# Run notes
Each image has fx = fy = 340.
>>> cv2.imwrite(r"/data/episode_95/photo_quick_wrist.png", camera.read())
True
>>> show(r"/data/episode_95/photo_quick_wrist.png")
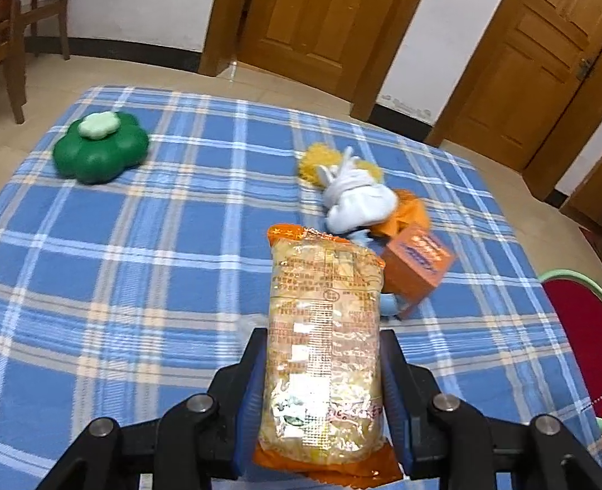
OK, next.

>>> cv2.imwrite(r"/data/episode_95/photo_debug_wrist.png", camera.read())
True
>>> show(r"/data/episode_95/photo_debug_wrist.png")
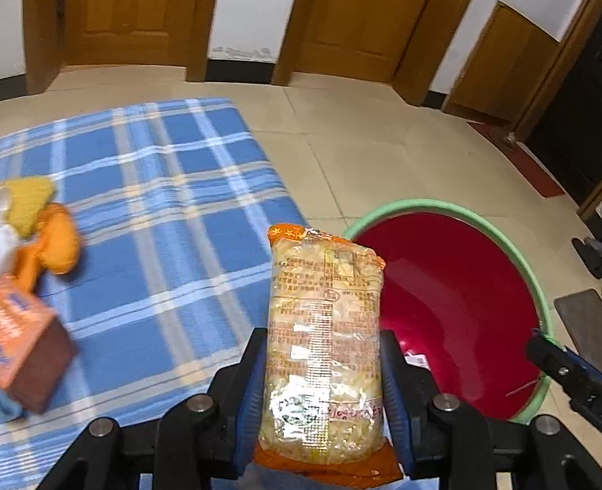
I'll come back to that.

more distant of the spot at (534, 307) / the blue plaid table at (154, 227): The spot at (534, 307)
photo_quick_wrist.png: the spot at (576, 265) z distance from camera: 1500 mm
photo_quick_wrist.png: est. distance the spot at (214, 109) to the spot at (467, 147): 2065 mm
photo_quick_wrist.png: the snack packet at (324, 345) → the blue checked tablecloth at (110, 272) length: 177 mm
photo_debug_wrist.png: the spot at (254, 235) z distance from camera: 243 mm
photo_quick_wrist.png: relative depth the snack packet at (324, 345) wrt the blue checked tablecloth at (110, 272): -111 mm
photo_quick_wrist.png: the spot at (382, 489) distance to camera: 156 mm
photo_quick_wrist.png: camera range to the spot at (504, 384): 221 mm
